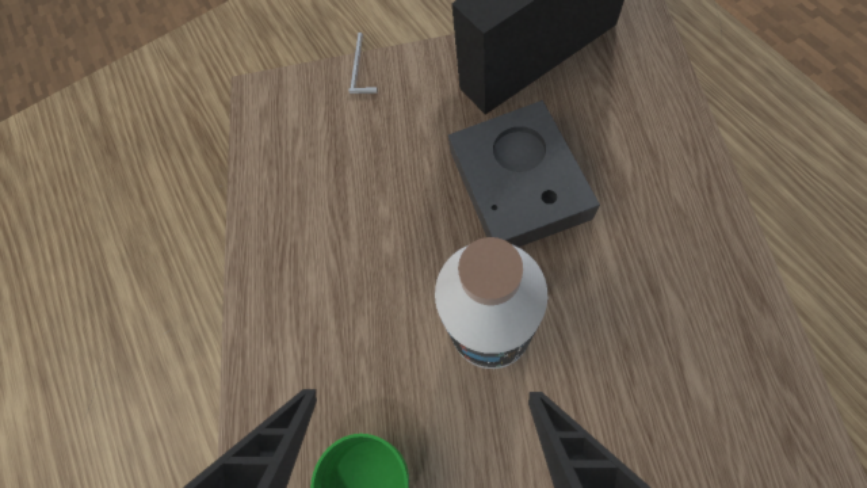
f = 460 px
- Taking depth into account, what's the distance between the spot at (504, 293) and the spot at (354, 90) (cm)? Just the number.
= 31.5
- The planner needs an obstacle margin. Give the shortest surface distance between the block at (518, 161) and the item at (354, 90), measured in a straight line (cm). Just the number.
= 10.0
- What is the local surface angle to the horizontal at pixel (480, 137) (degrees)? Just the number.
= 0
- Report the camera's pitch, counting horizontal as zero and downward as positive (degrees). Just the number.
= 69
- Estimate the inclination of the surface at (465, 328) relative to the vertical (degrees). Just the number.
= 31
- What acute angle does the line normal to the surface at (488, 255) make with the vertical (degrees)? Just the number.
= 0
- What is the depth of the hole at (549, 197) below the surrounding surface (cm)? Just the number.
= 1.3
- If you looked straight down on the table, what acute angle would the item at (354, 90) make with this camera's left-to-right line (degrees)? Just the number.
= 87
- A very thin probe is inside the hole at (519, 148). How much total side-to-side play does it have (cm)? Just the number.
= 4.3
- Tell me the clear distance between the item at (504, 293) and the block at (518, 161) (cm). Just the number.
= 2.7
